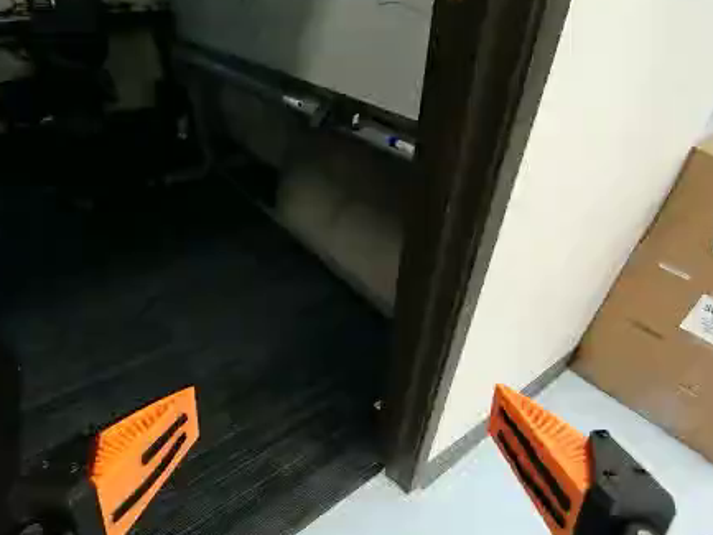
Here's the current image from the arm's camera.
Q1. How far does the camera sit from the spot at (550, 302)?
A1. 84.7cm.

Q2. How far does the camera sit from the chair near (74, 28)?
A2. 185.8cm.

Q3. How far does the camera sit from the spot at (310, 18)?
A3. 115.4cm.

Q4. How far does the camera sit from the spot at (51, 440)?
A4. 99.3cm.

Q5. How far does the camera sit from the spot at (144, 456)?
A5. 13.3cm.

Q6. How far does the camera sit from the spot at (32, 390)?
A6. 112.1cm.

